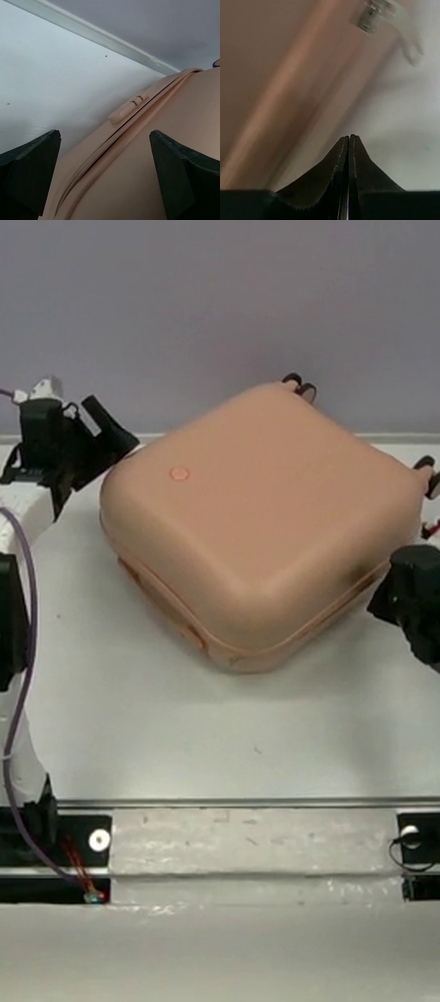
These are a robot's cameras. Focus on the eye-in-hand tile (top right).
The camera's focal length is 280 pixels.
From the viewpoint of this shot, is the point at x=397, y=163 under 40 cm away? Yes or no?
yes
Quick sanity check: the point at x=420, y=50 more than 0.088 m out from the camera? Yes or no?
yes
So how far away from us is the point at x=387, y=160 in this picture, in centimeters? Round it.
roughly 21 cm
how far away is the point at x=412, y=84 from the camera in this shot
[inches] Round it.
roughly 8 in
